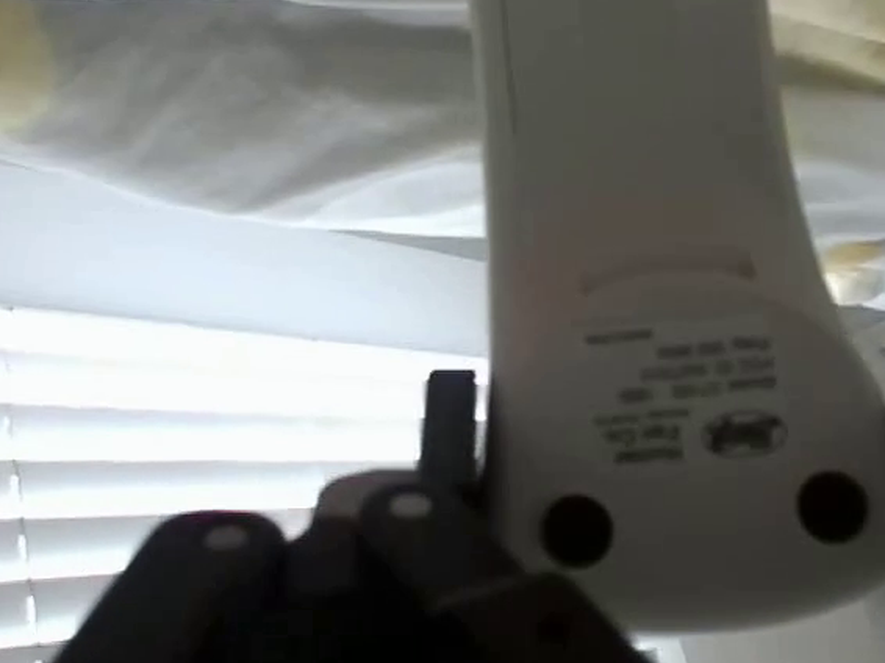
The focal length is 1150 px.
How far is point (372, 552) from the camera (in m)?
0.115
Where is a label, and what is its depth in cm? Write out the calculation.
Pixel: (688, 372)
Endpoints: (606, 398), (781, 384)
Size in the image = √((781 − 606)² + (398 − 384)²) = 176 px
True size ≈ 2.2 cm
Distance = focal length × true size ÷ size in the image = 1150 × 2.2 ÷ 176 = 14.4 cm
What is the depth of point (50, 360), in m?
0.869
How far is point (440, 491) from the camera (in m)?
0.124
